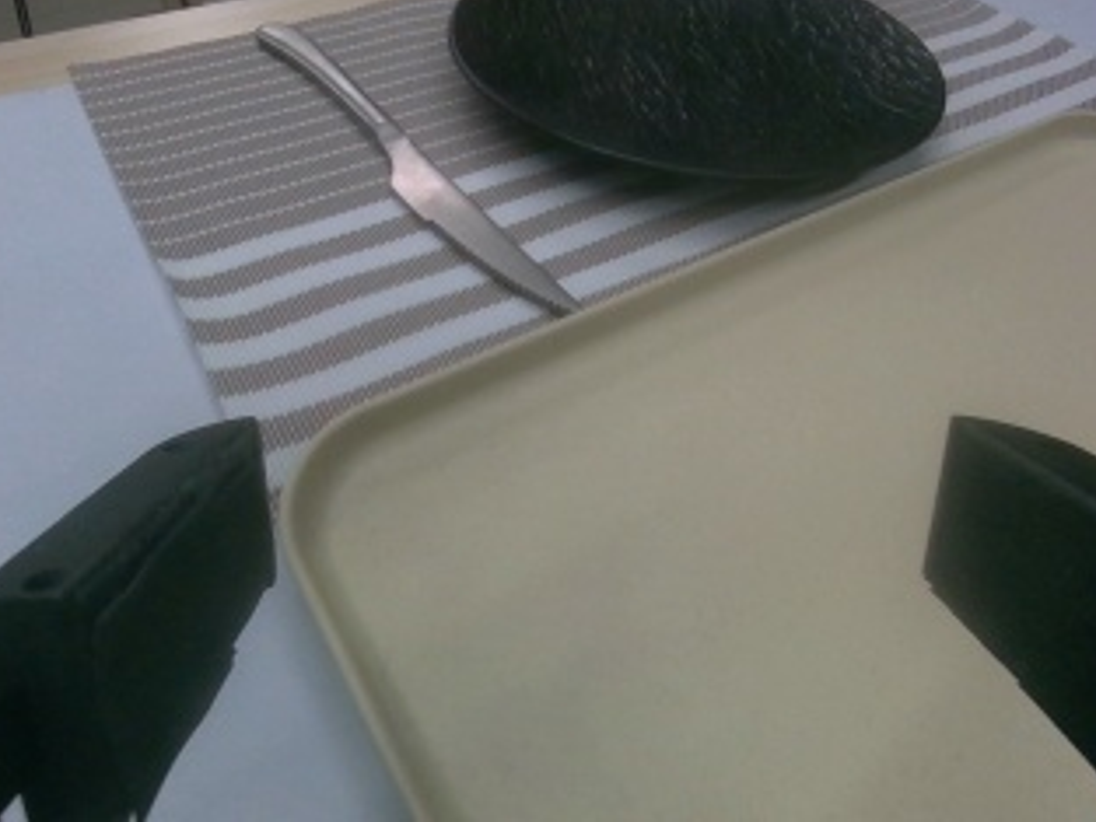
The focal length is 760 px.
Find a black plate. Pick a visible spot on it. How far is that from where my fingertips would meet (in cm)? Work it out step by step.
Where the fingertips would meet: pixel (590, 453), depth: about 11.4 cm
Black plate: pixel (730, 78), depth: about 33.1 cm
Ahead = object depth - fingertip depth = 33.1 - 11.4 = 21.7 cm
Right of the fingertips: about 8.0 cm
Down from the fingertips: about -14.9 cm
Distance = sqrt(ahead^2 + right^2 + down^2) = sqrt(21.7^2 + 8.0^2 + (-14.9)^2) = 27.5 cm
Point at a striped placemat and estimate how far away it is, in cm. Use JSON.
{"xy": [330, 299], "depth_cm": 24.1}
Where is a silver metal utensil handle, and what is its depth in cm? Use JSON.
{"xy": [285, 43], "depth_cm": 34.2}
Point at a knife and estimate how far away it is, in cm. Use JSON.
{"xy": [425, 187], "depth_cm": 27.8}
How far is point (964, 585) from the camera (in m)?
0.087
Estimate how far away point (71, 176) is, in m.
0.276
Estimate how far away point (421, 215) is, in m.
0.268
